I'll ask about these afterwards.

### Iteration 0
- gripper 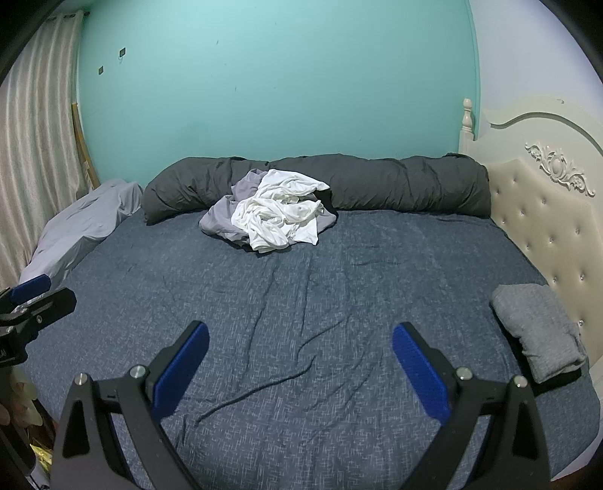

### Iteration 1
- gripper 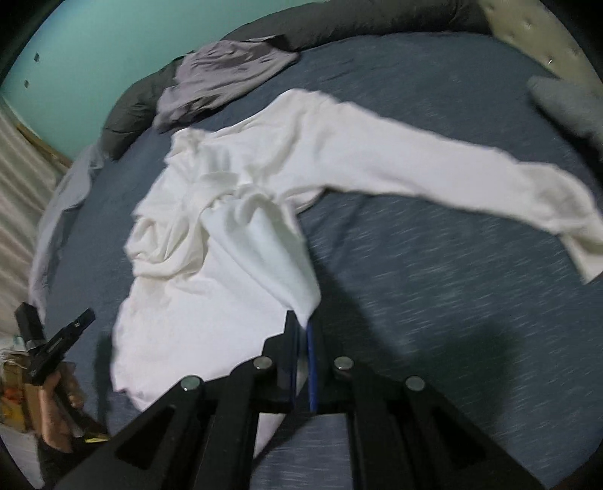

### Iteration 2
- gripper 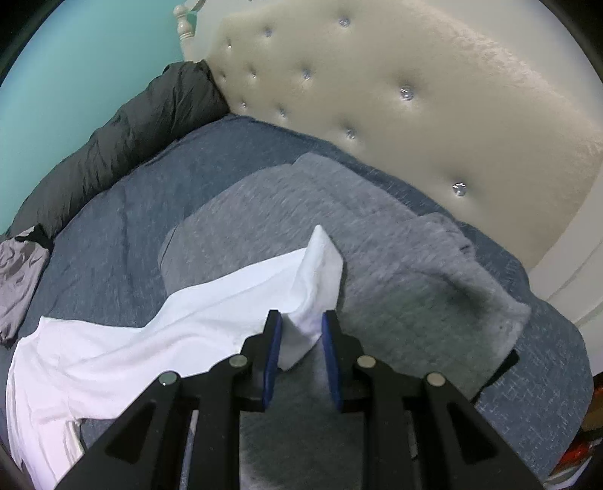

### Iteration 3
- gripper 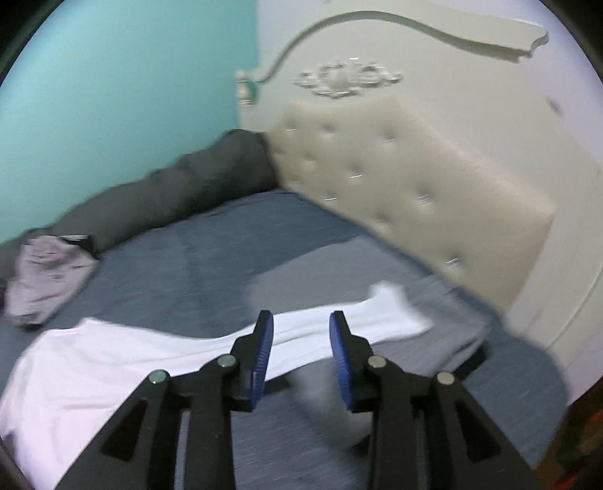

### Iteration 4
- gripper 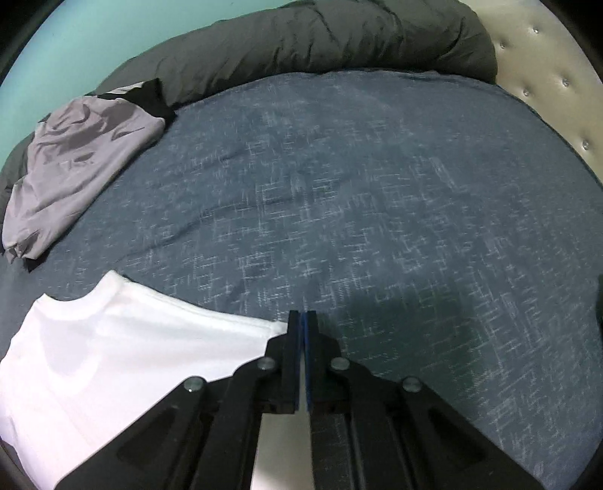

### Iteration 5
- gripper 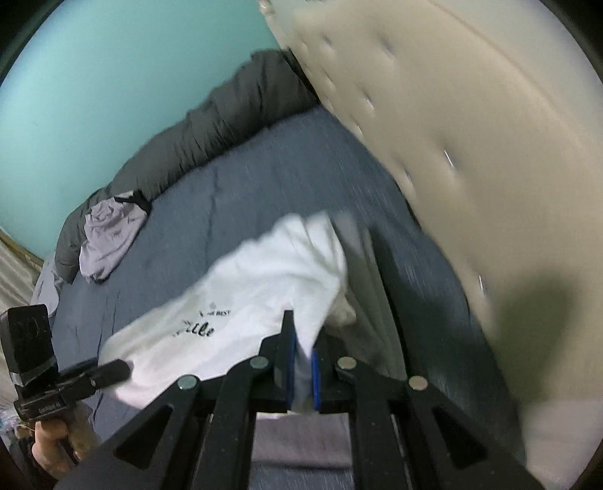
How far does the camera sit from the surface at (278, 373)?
around 7.5 centimeters
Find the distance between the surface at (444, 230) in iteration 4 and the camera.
around 14.5 centimeters
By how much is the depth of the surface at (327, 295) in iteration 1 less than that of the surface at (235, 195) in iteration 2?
5.2 centimeters
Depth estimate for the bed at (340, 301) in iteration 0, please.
around 57.2 centimeters
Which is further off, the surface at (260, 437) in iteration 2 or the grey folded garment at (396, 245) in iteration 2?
the grey folded garment at (396, 245) in iteration 2
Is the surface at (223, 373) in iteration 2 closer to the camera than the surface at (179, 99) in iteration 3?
yes
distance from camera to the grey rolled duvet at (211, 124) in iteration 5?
around 64.5 centimeters
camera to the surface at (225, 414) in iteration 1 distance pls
around 5.1 centimeters
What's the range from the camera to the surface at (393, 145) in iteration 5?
around 29.5 centimeters
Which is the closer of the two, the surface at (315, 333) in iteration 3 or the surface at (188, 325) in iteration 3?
the surface at (315, 333) in iteration 3
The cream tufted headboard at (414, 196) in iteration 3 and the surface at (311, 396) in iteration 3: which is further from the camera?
the cream tufted headboard at (414, 196) in iteration 3
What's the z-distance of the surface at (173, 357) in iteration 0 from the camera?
around 7.8 centimeters
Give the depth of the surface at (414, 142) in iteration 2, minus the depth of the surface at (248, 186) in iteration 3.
-55.6 centimeters
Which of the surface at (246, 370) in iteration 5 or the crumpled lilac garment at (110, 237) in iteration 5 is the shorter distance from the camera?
the surface at (246, 370) in iteration 5
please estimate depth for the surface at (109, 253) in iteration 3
around 63.9 centimeters
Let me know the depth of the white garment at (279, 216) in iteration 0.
around 81.2 centimeters
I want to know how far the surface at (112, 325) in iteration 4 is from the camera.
around 12.7 centimeters
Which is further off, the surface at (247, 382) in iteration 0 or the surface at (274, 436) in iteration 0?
the surface at (247, 382) in iteration 0
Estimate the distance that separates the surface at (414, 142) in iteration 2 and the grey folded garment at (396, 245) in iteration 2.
around 18.3 centimeters
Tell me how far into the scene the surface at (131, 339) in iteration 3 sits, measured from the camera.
around 35.5 centimeters
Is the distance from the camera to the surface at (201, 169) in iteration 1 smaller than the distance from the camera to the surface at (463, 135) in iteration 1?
no
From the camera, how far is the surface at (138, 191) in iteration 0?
around 117.9 centimeters
